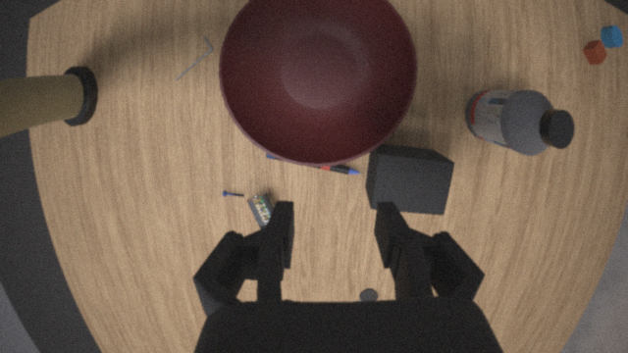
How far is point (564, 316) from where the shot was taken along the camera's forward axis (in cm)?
34.8

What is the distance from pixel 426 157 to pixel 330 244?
161 mm

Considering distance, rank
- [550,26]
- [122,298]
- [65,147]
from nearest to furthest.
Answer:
[550,26]
[65,147]
[122,298]

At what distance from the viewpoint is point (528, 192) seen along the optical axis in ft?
0.980

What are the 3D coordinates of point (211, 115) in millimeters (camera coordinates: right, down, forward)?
(-118, -71, 310)

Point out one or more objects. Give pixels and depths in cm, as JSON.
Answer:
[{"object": "battery", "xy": [261, 208], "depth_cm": 30.7}, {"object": "bowl", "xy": [318, 76], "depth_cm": 28.6}, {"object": "bolt", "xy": [234, 194], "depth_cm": 32.9}, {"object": "box", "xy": [409, 178], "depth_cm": 24.2}, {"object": "cube", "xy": [595, 52], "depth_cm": 21.6}, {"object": "hex key", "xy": [198, 60], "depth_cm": 29.1}]

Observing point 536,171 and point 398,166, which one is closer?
point 398,166

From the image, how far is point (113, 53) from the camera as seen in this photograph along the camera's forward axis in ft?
0.977

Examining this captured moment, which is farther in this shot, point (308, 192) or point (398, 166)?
point (308, 192)

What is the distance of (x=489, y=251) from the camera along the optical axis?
32.5 centimetres

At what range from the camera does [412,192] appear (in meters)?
0.245

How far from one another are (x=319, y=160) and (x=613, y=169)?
46.7cm

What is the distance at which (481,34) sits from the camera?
10.12 inches

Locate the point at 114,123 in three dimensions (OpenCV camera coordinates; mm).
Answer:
(-276, -74, 324)

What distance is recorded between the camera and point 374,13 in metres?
0.238

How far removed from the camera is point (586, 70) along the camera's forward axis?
244mm

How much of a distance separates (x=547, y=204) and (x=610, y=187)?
0.158 m

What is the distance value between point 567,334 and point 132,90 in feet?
2.901
